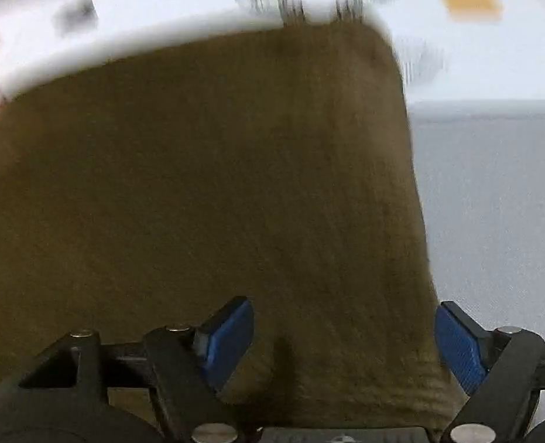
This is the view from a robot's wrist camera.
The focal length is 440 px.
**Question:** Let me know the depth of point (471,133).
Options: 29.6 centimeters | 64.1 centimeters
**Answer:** 29.6 centimeters

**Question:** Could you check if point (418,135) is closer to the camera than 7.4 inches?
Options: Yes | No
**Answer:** No

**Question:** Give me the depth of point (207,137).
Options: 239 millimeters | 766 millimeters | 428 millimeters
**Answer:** 239 millimeters

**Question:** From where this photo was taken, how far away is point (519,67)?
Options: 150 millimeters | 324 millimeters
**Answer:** 324 millimeters

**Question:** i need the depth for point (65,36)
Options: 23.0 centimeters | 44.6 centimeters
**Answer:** 44.6 centimeters

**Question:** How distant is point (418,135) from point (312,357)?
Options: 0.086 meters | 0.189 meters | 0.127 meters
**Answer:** 0.189 meters

